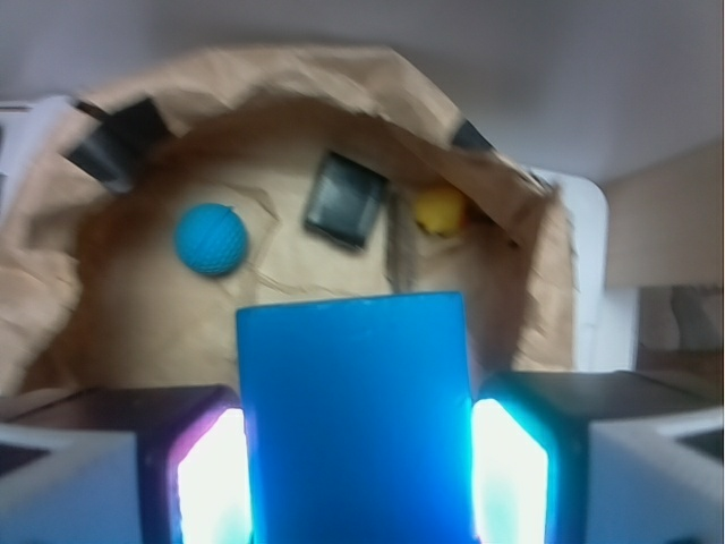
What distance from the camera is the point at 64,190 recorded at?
0.439ft

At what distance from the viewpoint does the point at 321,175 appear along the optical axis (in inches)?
9.48

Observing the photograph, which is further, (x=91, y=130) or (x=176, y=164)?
(x=176, y=164)

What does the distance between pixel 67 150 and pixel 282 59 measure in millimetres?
97

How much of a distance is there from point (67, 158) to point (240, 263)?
119 millimetres

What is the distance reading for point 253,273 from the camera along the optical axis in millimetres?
242

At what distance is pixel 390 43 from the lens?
17.1 centimetres

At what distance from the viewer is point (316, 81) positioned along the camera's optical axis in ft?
0.563

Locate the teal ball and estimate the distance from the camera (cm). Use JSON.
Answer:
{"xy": [210, 238], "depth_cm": 22.1}

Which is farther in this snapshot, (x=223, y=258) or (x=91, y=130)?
(x=223, y=258)

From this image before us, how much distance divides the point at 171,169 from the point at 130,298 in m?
0.086

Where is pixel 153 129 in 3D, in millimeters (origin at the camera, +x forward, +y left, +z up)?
(153, 81, 62)

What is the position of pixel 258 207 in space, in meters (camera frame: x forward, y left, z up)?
(0.244, 0.056, 0.045)

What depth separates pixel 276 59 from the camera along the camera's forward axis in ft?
0.541

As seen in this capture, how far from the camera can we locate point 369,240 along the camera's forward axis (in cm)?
25.0

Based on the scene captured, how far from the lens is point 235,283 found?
240mm

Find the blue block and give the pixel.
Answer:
(355, 419)

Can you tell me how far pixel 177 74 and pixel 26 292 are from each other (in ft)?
0.340
